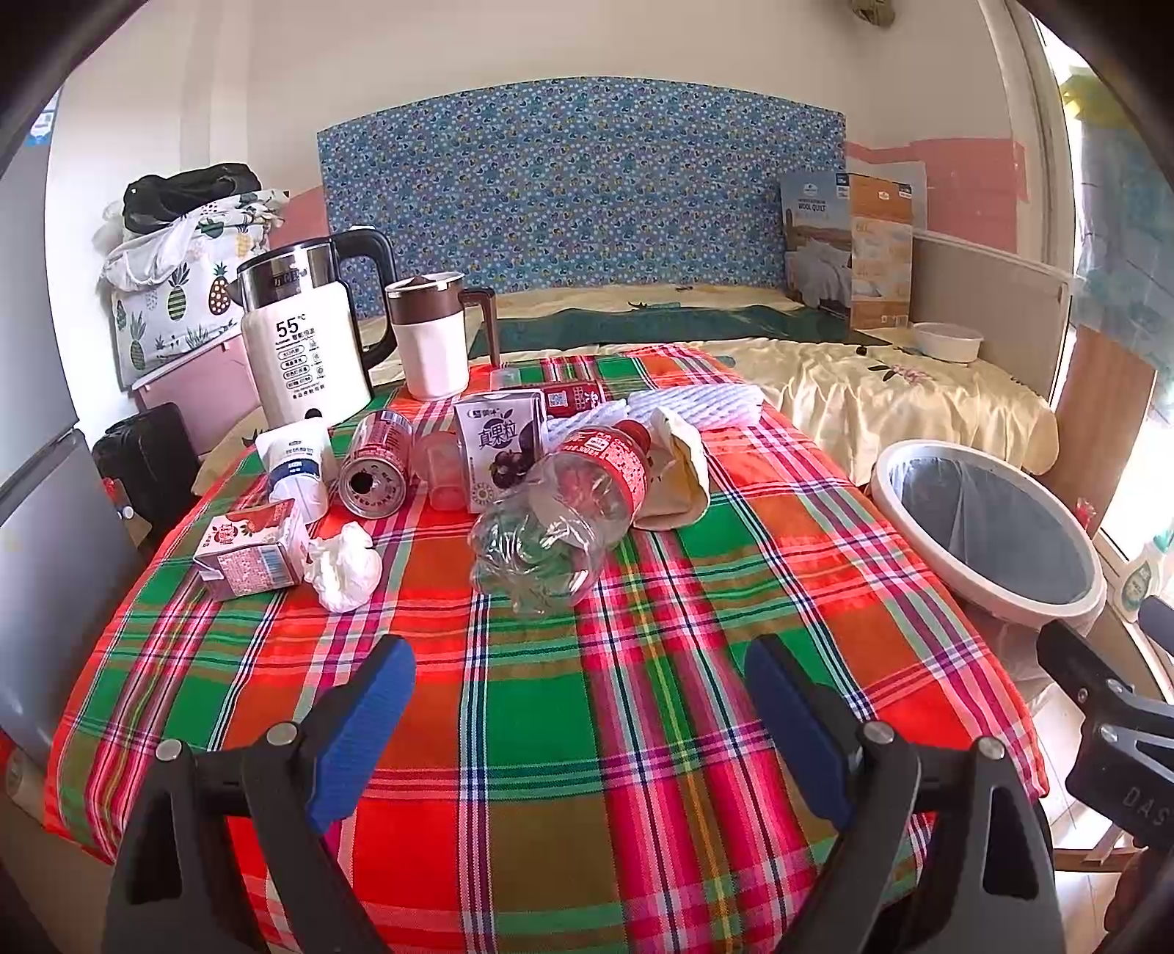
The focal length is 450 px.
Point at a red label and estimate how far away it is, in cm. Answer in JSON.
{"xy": [609, 448], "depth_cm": 23.5}
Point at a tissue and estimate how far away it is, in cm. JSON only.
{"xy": [344, 571], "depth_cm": 20.9}
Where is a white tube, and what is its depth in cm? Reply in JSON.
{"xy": [299, 461], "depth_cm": 27.7}
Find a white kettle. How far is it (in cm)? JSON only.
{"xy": [312, 362], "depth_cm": 40.8}
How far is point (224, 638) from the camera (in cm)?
19.9
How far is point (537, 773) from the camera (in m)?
0.147
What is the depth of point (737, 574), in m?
0.232
